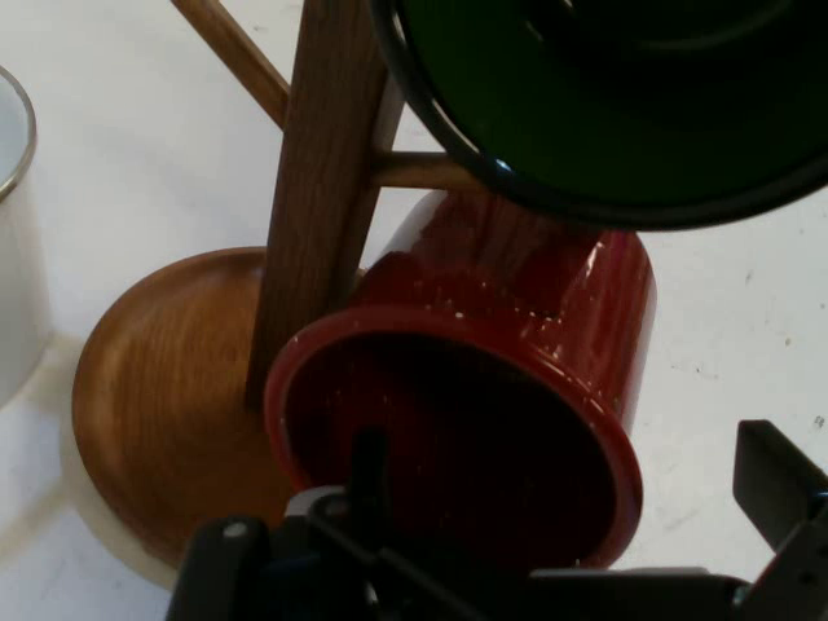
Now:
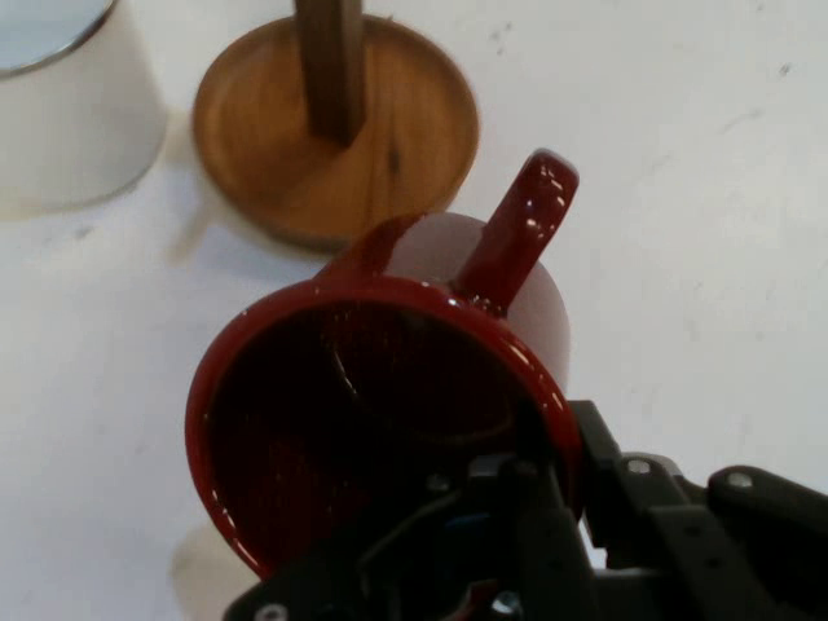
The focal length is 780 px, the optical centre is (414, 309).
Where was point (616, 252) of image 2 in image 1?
out of view
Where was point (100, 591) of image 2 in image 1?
out of view
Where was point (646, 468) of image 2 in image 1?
on the gripper
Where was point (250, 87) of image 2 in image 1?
[177, 325]
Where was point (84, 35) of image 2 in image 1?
out of view
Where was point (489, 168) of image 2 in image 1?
hidden
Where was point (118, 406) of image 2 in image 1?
out of view
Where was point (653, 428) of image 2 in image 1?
out of view
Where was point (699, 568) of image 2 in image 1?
on the gripper
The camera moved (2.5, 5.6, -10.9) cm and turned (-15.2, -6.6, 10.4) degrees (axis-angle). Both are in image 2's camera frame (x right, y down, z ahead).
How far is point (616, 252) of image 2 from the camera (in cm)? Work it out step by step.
In image 1: out of view, so can't triangulate
Depth ≈ 39.5 cm
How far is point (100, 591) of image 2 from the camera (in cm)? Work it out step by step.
In image 1: out of view, so can't triangulate
Depth ≈ 31.6 cm
